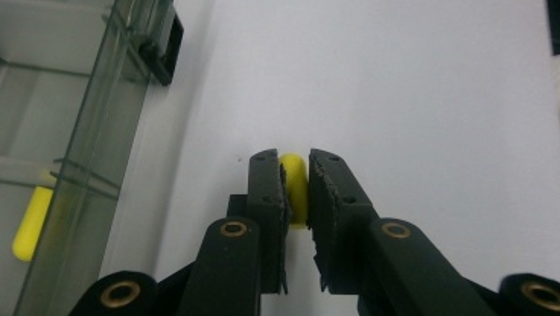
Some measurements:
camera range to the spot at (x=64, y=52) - 11.9 centimetres
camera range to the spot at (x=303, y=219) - 9.1 centimetres
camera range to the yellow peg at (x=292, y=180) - 9.3 centimetres
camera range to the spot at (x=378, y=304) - 6.5 centimetres
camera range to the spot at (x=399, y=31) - 15.3 centimetres
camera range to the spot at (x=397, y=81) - 14.6 centimetres
